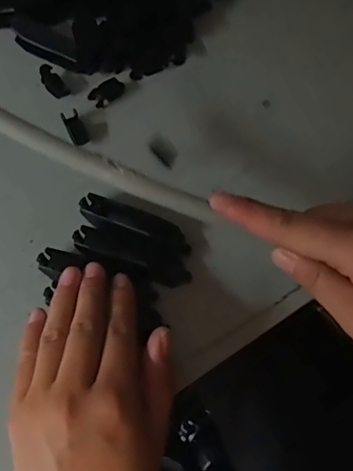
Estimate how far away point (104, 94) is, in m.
0.377
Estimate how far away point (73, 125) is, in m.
0.361
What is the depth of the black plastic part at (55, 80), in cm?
38.4
